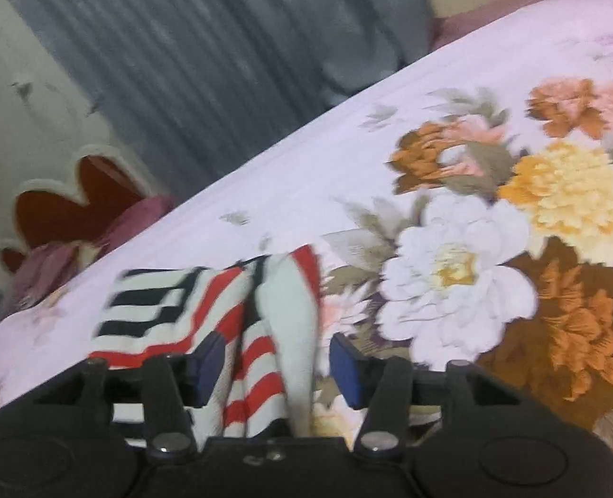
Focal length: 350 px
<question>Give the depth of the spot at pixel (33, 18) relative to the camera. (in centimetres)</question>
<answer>94.9 centimetres</answer>
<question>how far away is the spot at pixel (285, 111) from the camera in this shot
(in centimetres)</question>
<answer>142.7 centimetres</answer>
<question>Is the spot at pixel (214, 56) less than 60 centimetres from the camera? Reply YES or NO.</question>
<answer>NO</answer>
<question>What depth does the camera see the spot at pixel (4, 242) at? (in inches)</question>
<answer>67.1 inches</answer>
